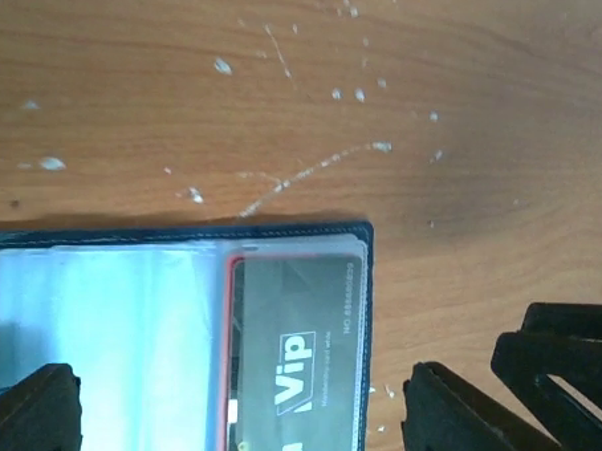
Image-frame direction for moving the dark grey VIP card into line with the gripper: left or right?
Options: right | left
left
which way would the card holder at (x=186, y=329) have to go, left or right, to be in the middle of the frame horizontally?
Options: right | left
right
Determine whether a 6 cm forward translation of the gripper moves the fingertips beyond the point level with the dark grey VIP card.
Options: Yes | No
No
